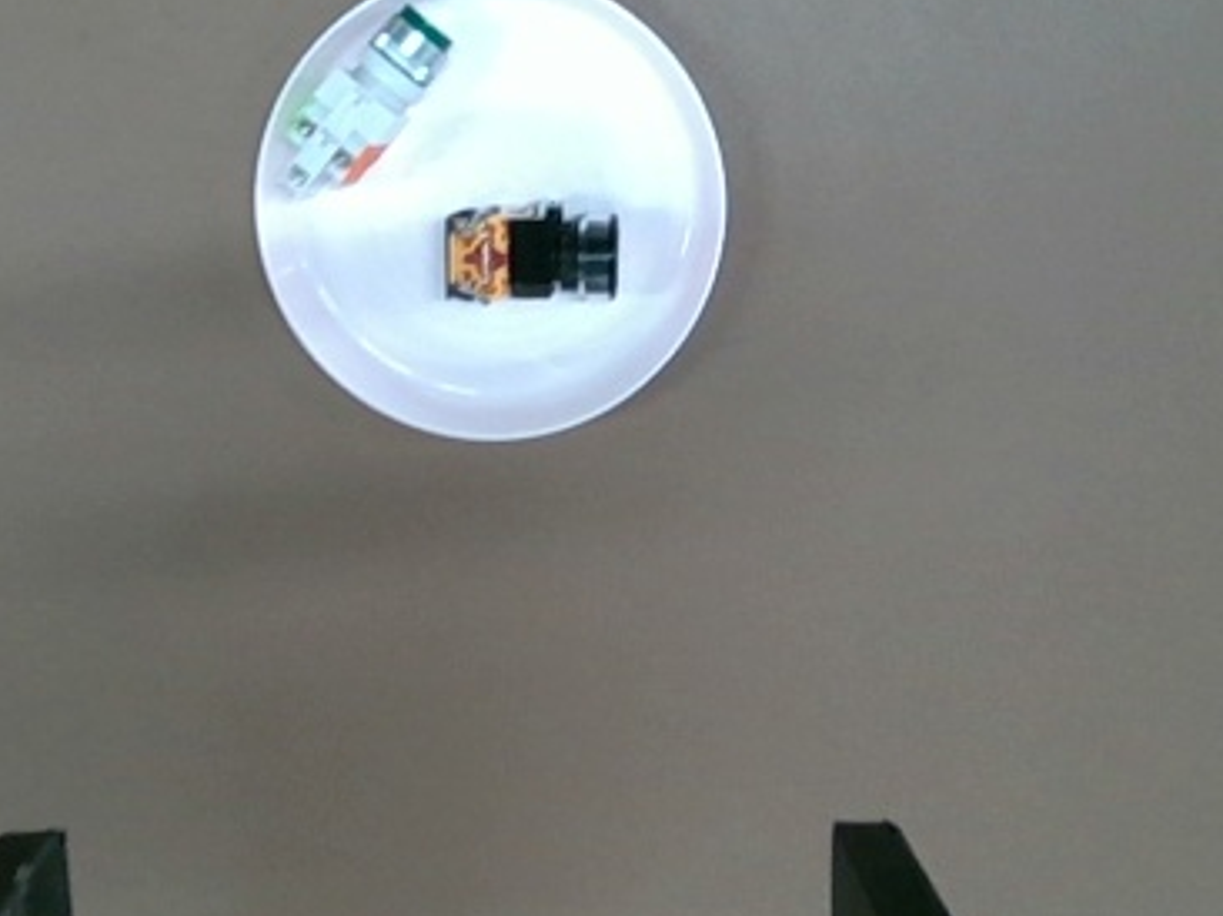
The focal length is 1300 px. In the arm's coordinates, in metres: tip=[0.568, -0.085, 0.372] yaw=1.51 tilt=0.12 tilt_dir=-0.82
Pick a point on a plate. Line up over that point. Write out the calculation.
Plate: pixel (629, 342)
Spot straight below the gripper: (576, 339)
Gap right in the image ≈ 0.022 m
Gap up in the image ≈ -0.001 m
Image right, in the arm's axes = (cos(yaw), sin(yaw)) = (cos(1.51), sin(1.51)) = (0.061, 0.998)
Image up, in the arm's axes = (-sin(yaw), cos(yaw)) = (-0.998, 0.061)
Move = gap right * image right + gap up * image up = 0.022 * (0.061, 0.998) + (-0.001) * (-0.998, 0.061) = (0.002, 0.022) m
New position = tip + move = (0.568, -0.085) + (0.002, 0.022) = (0.570, -0.063) m
Length of the move = sqrt(0.002^2 + 0.022^2) = 0.022 m
Lined up before moving (within 0.02 m)? 0.022 >= 0.02, so no
